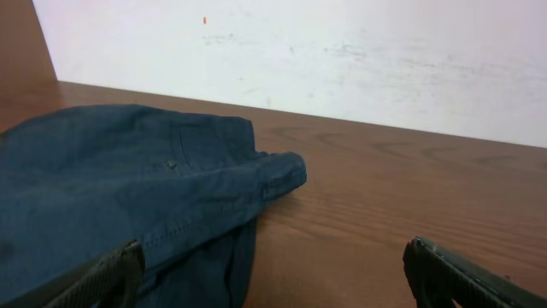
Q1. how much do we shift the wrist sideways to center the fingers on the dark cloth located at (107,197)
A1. Roughly 0.121 m to the left for the dark cloth located at (107,197).

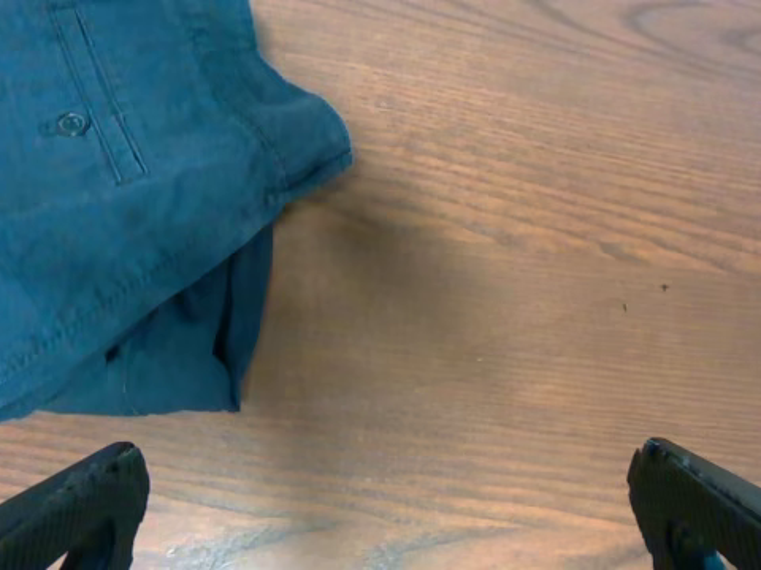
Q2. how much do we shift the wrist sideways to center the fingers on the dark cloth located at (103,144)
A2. Roughly 0.148 m to the left for the dark cloth located at (103,144).

